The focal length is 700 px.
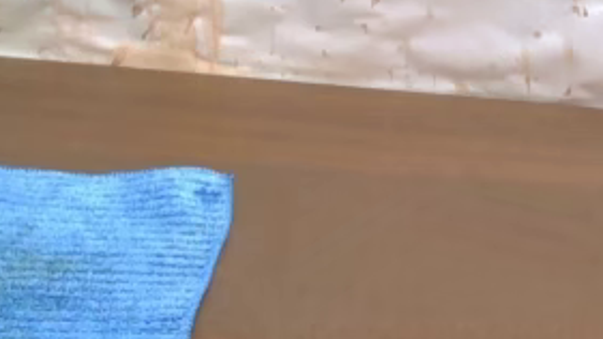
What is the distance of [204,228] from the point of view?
42.2 centimetres

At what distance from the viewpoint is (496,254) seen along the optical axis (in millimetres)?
416

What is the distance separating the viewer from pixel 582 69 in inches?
23.86

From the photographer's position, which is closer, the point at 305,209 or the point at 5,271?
the point at 5,271

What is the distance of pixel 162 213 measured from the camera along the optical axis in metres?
0.433

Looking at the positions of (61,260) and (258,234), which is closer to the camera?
(61,260)

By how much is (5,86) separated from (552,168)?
1.396ft

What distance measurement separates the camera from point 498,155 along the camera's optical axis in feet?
1.723

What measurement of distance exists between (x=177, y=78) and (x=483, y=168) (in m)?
0.273

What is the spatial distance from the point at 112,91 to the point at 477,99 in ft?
1.007

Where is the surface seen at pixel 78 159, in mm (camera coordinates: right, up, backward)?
(-143, 6, -489)

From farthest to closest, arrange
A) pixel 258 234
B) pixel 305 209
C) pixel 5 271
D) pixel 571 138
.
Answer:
pixel 571 138, pixel 305 209, pixel 258 234, pixel 5 271

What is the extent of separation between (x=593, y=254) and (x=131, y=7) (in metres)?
0.420

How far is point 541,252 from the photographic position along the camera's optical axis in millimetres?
420

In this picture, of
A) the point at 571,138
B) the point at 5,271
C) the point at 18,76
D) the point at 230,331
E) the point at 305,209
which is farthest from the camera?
the point at 18,76

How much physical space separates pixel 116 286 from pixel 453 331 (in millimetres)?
175

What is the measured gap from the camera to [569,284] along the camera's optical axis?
1.288ft

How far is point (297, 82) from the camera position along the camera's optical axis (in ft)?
2.043

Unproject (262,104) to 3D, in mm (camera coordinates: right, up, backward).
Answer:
(-29, 53, -578)

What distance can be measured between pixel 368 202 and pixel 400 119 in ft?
0.434

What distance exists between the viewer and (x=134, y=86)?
593mm

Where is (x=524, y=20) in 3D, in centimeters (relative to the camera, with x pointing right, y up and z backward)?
(19.7, 13.2, -59.0)

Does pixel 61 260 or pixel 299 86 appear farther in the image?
pixel 299 86
